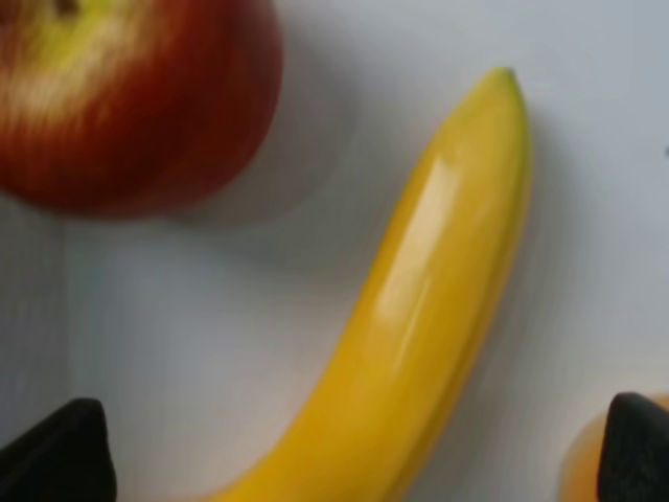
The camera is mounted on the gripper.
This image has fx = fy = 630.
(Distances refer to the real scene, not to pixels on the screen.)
Between point (385, 357) and point (379, 446), the distance is 22 mm.
The distance of point (276, 194) from point (608, 221) is about 97 mm.
The z-distance from the camera to point (276, 194) is 190 mm.
Comparing how far point (385, 357) and point (158, 128) are from the camera, the farther is point (385, 357).
Depth-wise, of point (608, 221) and point (158, 135), the nearer is point (158, 135).
By my estimate, point (337, 317) is 191 mm from the camera.
